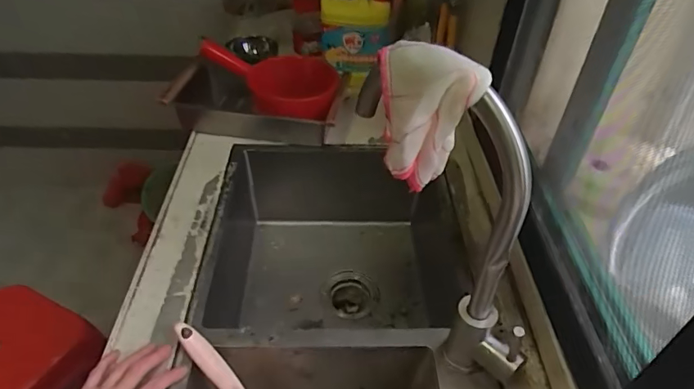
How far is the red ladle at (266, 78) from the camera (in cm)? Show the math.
Endpoints: (200, 54), (340, 77)
True span: about 28.2 cm
Apparent span = sqrt((340 - 200)^2 + (77 - 54)^2) = 142 px
Focal length: about 480 px
Distance = focal length * true span / apparent span = 480 * 28.2 / 142 = 95.3 cm
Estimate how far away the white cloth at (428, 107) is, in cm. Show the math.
Endpoints: (419, 42), (419, 191)
True span: about 14.3 cm
Apparent span = 191 - 42 = 149 px
Distance = focal length * true span / apparent span = 480 * 14.3 / 149 = 46.1 cm
